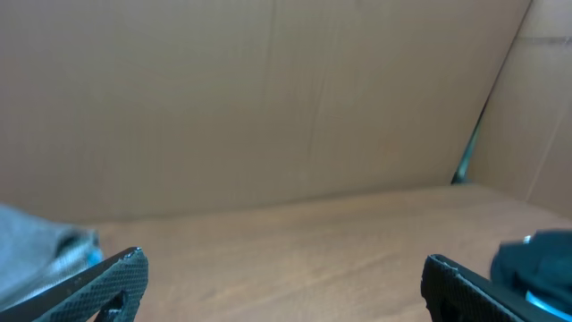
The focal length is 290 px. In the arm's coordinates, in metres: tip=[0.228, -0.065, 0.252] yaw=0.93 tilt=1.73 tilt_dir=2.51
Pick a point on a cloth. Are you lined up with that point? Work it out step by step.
Cloth: pixel (50, 250)
Spot straight below the gripper: below the picture
Gap right in the picture ≈ -0.257 m
Gap up in the picture ≈ 0.206 m
Picture right, in the arm's axes = (cos(yaw), sin(yaw)) = (cos(0.93), sin(0.93)) = (0.598, 0.802)
Picture up, in the arm's axes = (-sin(yaw), cos(yaw)) = (-0.802, 0.598)
Move = gap right × picture right + gap up × picture up = -0.257 × (0.598, 0.802) + 0.206 × (-0.802, 0.598) = (-0.319, -0.083) m
New position = tip + move = (0.228, -0.065) + (-0.319, -0.083) = (-0.091, -0.148) m
Distance to move = √((-0.319)² + (-0.083)²) = 0.330 m
Lined up (within 0.02 m)? 0.330 ≥ 0.02, so no
